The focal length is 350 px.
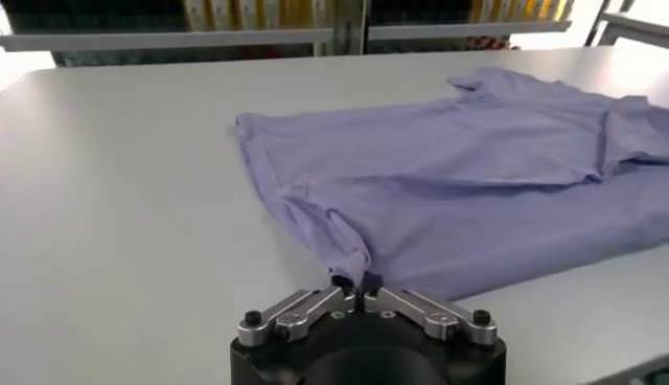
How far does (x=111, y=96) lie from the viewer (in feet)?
1.42

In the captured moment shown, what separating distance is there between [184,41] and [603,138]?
103.5 centimetres

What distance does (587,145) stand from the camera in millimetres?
392

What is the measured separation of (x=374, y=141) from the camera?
371 millimetres

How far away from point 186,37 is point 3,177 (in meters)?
0.82

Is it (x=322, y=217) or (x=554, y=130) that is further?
(x=554, y=130)

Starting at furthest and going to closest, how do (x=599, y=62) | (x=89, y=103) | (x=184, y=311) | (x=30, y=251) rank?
(x=599, y=62), (x=89, y=103), (x=30, y=251), (x=184, y=311)

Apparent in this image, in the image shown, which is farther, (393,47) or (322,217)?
(393,47)

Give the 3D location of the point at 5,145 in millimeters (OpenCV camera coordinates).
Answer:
(-324, -51, 337)

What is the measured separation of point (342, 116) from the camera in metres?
0.42

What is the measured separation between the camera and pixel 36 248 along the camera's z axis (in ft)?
0.80

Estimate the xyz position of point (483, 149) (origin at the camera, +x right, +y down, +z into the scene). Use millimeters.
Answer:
(164, -54, 380)

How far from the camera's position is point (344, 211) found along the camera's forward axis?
0.28 m

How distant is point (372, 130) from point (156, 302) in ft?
0.91

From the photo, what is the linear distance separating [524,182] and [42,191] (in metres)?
0.42

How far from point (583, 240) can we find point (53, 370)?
0.36 metres

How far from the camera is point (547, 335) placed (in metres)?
0.21

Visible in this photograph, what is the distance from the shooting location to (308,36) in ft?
3.57

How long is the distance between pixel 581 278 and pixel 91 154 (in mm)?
446

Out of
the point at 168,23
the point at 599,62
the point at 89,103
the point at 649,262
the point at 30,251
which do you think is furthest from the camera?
the point at 168,23

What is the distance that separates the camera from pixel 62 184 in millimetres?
299

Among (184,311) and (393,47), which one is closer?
(184,311)

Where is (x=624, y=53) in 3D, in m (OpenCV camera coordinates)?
(0.643, -0.319, 0.758)
